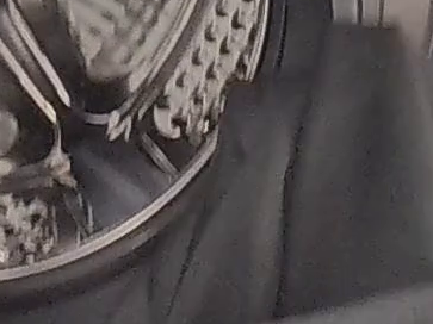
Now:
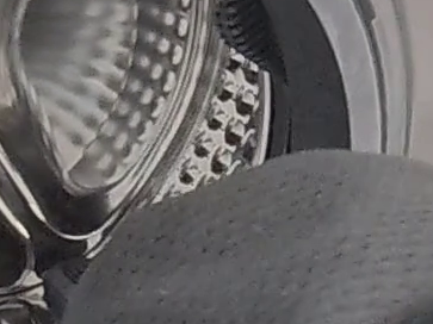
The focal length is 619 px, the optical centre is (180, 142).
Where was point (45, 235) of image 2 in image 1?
[71, 117]
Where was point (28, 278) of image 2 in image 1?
[55, 156]
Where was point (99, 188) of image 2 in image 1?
[118, 75]
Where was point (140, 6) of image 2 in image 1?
out of view
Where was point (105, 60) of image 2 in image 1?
out of view
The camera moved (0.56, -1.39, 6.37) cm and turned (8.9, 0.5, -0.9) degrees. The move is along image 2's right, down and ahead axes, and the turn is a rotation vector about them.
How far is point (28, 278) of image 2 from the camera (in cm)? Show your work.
Match in image 1: (55, 156)
Lens distortion: too large to triangulate
Depth ≈ 54.7 cm
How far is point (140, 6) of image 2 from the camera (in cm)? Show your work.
Match in image 1: out of view, so can't triangulate
Depth ≈ 51.7 cm
